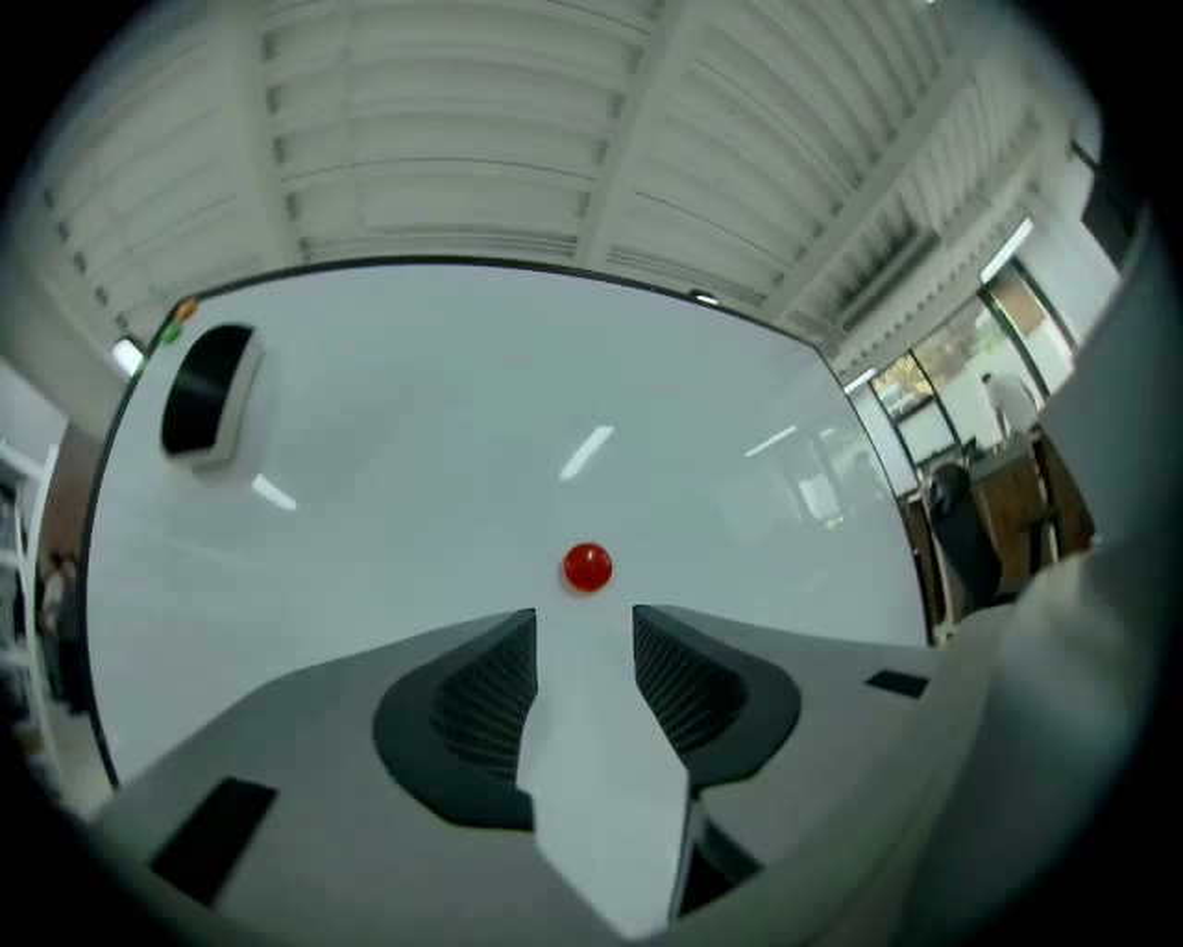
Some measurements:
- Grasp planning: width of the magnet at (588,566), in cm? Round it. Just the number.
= 3
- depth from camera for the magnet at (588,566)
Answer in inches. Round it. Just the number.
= 7
